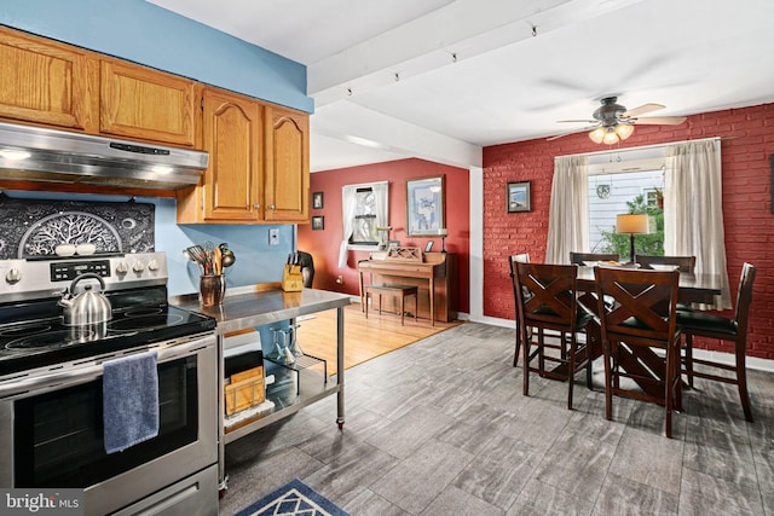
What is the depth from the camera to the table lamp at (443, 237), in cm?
575.8
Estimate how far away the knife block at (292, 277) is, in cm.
273.6
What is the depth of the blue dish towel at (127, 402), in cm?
151.2
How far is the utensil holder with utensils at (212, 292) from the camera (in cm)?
222.9
